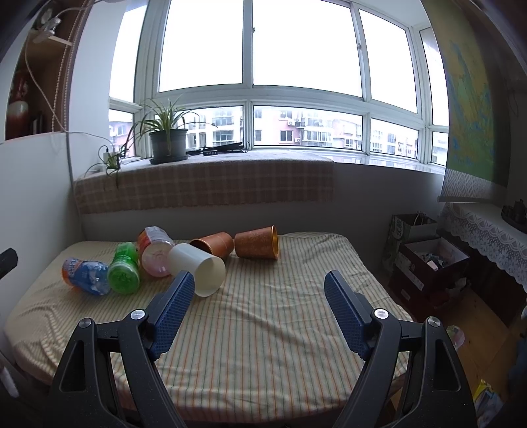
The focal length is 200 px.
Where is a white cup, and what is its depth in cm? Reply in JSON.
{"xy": [207, 268], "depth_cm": 32.9}
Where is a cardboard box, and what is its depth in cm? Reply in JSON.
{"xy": [427, 280], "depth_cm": 42.8}
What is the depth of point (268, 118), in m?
1.244
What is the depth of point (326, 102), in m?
1.193
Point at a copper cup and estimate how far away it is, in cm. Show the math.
Pixel: (253, 244)
Endpoints: (254, 230), (258, 258)
Size in the image = √((258 − 254)² + (258 − 230)²) = 28 px
True size ≈ 5.9 cm
Distance from the camera = focal length × true size / size in the image = 200 × 5.9 / 28 = 42.1 cm
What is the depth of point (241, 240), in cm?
41.6
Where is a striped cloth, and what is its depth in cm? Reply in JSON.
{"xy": [260, 350], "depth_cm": 22.7}
